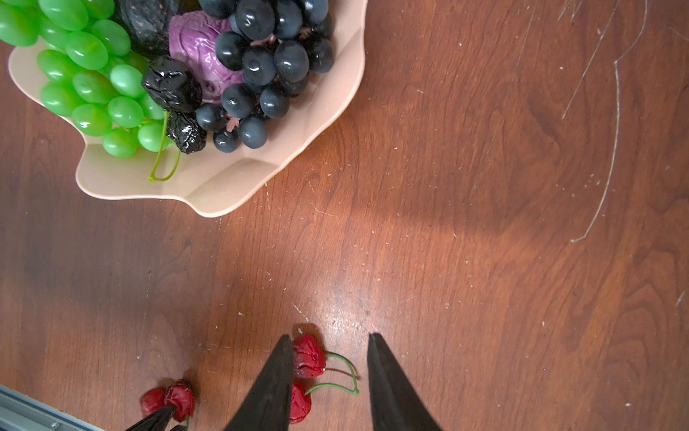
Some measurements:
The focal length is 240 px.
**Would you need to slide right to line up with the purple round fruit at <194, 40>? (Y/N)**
N.

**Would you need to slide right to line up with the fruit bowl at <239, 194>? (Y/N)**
N.

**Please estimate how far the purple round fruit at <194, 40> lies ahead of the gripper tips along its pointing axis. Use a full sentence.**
Counting only the direction the gripper points, the purple round fruit at <194, 40> is ahead of the jaw tips by 0.116 m.

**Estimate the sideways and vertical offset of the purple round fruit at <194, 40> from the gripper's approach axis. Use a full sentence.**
The gripper should go 0.081 m to the left and 0.108 m up.

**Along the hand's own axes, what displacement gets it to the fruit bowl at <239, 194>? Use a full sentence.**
The gripper should go 0.052 m to the left, 0.031 m up and 0.071 m forward.

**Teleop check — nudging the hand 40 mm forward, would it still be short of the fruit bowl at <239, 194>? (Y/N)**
Y.

